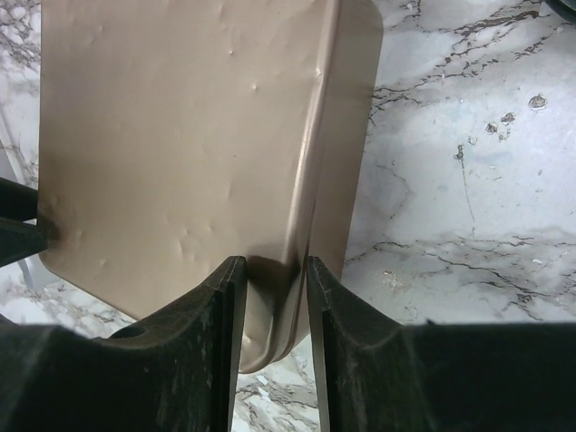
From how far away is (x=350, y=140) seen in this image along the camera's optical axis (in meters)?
0.165

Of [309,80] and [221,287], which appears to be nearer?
[221,287]

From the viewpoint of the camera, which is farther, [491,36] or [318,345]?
[491,36]

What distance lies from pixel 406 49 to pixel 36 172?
359 mm

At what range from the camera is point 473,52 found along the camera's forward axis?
0.157 meters

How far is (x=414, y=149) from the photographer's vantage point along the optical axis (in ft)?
0.574

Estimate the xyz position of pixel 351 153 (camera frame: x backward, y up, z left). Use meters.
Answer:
(-0.170, 0.030, -0.030)

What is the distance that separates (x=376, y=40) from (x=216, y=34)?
76 millimetres

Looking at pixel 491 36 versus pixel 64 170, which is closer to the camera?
pixel 491 36

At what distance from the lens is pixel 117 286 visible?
191 mm

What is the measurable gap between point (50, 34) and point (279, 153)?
16.6 centimetres

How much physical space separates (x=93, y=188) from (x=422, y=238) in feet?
0.580

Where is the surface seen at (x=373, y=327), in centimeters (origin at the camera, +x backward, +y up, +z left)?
(-7.4, -2.3, -1.8)

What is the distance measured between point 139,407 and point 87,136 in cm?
17.9

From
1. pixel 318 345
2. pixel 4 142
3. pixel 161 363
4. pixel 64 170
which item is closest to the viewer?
pixel 161 363

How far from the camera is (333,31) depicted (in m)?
0.126

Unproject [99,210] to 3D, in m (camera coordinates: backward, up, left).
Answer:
(-0.193, 0.003, 0.103)

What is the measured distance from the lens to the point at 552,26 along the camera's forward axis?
0.468 ft

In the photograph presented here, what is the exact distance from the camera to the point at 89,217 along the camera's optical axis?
0.651ft

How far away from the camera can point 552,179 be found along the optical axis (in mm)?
149

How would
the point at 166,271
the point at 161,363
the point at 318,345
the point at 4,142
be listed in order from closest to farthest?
the point at 161,363 < the point at 318,345 < the point at 166,271 < the point at 4,142

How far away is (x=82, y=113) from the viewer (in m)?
0.194

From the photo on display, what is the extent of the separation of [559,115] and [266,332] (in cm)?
15.1
